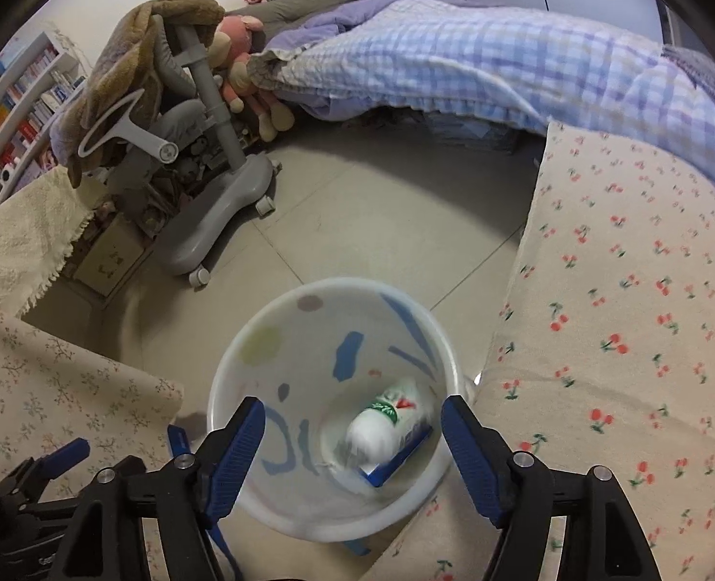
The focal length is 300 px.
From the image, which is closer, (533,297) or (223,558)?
(533,297)

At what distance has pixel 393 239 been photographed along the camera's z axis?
67.4 cm

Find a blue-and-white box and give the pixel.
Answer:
[400,459]

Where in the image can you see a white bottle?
[383,426]

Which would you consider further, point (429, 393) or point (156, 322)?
point (156, 322)

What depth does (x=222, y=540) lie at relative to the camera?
38.0 centimetres

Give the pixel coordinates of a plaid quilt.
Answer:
[473, 65]

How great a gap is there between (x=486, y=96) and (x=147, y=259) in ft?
4.996

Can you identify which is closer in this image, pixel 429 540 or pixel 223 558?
pixel 429 540

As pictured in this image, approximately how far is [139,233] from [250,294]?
1.040m

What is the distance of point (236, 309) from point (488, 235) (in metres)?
0.635

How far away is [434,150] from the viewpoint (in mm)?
846

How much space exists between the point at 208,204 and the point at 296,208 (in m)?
0.359

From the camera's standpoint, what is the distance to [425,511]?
0.390 ft

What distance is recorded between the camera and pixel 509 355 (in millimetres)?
149

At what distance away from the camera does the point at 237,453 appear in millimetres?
79

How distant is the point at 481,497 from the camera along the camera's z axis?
0.211 ft

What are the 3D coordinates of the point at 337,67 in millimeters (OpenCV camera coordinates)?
(-55, -649, 686)

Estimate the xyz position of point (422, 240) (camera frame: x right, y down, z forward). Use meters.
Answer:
(0.142, -0.112, 0.644)

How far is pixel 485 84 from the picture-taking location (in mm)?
383
